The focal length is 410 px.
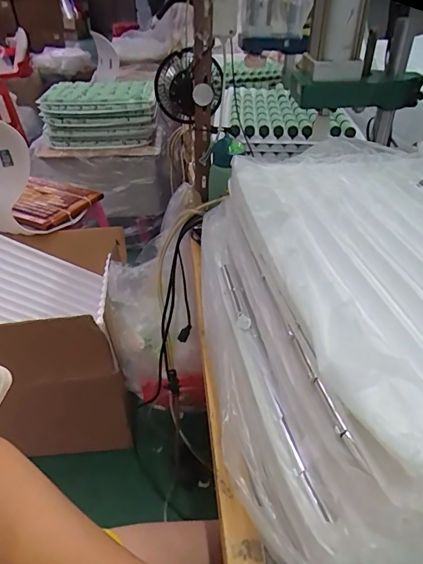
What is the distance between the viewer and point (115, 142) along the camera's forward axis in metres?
1.67

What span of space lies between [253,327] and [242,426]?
0.10 metres

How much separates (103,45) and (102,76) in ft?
0.48

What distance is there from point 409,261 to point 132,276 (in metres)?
0.57

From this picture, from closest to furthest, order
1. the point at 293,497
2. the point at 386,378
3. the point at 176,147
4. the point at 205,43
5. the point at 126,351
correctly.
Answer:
the point at 386,378 < the point at 293,497 < the point at 205,43 < the point at 126,351 < the point at 176,147

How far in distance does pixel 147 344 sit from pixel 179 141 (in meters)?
0.63

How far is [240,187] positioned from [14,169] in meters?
0.81

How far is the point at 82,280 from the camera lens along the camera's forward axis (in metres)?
1.16

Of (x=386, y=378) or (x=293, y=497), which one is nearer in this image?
(x=386, y=378)

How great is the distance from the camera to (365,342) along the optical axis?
0.889 feet

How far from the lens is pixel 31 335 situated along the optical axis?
0.90 metres

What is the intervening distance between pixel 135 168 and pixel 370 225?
138.4cm

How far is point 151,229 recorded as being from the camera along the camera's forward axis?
1.88 m

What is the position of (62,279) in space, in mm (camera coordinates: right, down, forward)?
(-406, -6, 1115)

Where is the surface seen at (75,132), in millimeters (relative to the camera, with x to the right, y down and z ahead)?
(-548, -603, 1644)

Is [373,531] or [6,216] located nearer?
[373,531]

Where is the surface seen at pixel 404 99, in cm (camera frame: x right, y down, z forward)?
(29.2, -27.6, 61.8)

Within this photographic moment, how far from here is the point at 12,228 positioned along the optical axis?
1127 mm

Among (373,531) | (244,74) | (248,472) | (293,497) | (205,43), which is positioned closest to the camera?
(373,531)

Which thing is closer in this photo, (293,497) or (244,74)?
(293,497)

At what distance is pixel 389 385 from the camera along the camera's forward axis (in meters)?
0.22

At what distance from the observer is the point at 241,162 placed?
1.675 feet

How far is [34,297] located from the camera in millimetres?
1027
